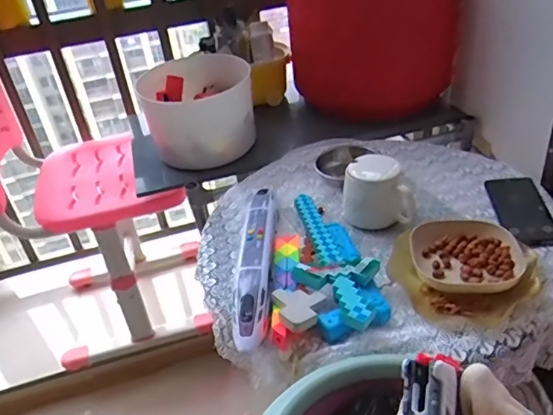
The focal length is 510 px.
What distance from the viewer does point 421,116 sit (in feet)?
3.812

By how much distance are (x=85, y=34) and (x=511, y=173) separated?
1.030 meters

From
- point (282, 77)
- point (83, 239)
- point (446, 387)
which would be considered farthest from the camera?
point (83, 239)

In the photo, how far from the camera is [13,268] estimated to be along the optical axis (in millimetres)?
1511

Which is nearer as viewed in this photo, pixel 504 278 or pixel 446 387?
pixel 446 387

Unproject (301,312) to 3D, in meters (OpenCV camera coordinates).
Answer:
(0.030, 0.127, 0.614)

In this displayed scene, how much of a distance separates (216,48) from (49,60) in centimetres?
41.6

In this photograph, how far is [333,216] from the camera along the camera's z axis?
2.768ft

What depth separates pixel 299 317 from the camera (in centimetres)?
60.7

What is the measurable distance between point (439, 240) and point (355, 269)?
0.154 m

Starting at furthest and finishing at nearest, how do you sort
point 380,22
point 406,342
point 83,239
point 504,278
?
point 83,239 → point 380,22 → point 504,278 → point 406,342

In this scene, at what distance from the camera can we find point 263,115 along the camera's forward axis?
4.184 ft

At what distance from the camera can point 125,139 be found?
1.299 metres

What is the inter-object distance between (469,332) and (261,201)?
0.377 meters

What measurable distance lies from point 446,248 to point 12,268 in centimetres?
129.2

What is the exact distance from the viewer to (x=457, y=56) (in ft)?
3.595

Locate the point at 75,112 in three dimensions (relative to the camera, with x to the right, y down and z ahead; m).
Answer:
(-0.518, -0.246, 1.308)

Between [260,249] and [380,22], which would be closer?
[260,249]

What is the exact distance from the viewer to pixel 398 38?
1017 millimetres

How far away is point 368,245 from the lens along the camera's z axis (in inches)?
30.80

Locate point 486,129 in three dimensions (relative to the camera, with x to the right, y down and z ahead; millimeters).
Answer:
(454, -168, 1093)

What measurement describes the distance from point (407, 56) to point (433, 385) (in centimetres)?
87.1

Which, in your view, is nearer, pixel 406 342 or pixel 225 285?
pixel 406 342
